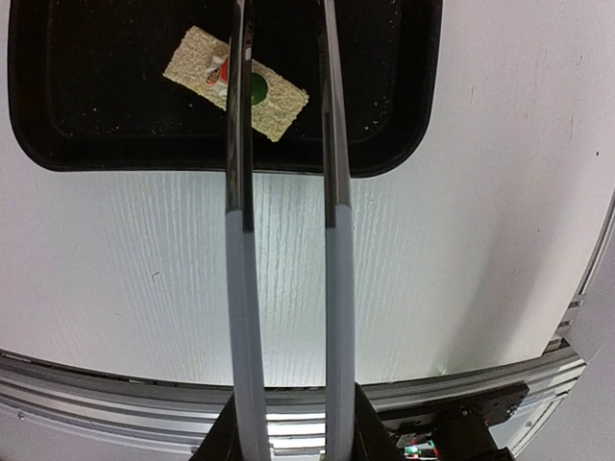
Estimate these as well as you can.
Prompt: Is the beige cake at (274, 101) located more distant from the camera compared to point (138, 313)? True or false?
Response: false

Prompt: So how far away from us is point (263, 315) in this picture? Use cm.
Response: Maybe 23.3 cm.

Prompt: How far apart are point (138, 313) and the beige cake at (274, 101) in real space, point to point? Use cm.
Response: Close to 18.6 cm.

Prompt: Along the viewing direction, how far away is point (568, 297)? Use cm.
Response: The camera is 26.2 cm from point (568, 297).

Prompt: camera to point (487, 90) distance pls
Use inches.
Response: About 6.9 in from the camera.

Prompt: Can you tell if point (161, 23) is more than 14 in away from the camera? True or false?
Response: false

